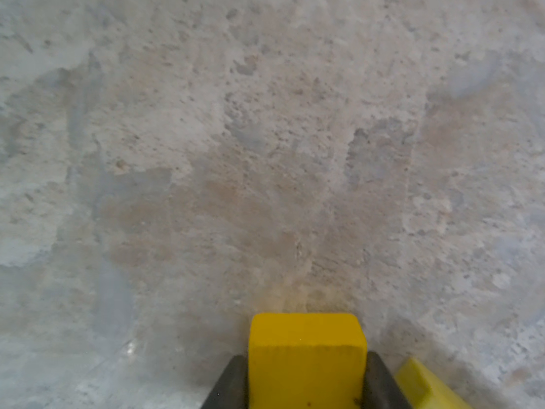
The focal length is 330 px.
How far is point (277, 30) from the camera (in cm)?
8.2
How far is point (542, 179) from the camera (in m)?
0.09
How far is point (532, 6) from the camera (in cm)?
8.5
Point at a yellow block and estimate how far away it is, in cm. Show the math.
Pixel: (307, 348)
Endpoints: (249, 385), (362, 386)
Size in pixels = √((362 − 249)² + (386 − 385)²) = 113 px
True size ≈ 2.7 cm
Depth = focal length × true size ÷ size in pixels = 330 × 2.7 ÷ 113 = 7.9 cm
